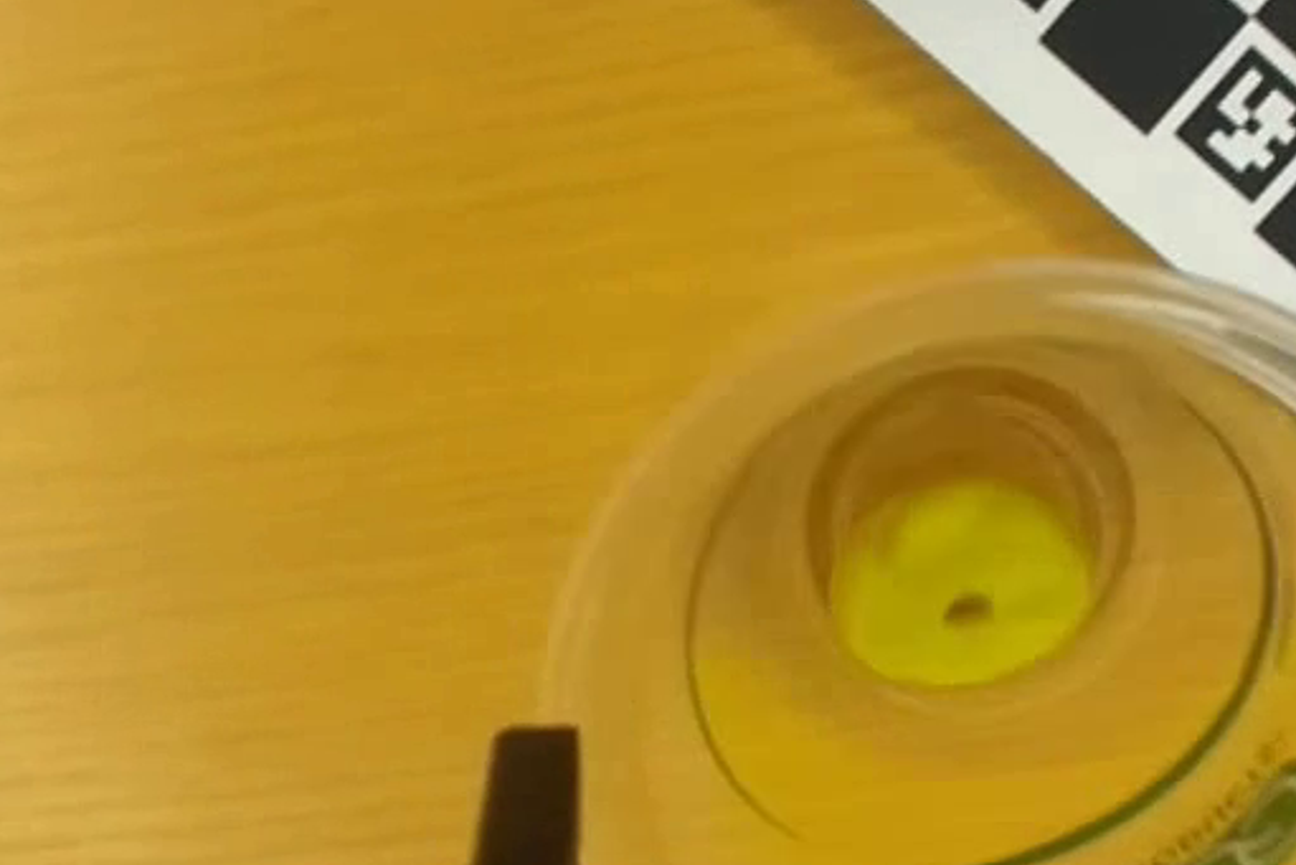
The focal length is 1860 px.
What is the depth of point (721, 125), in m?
0.273
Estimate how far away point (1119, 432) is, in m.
0.276
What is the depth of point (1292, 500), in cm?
27.5
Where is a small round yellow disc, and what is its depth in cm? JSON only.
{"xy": [962, 574], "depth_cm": 28.4}
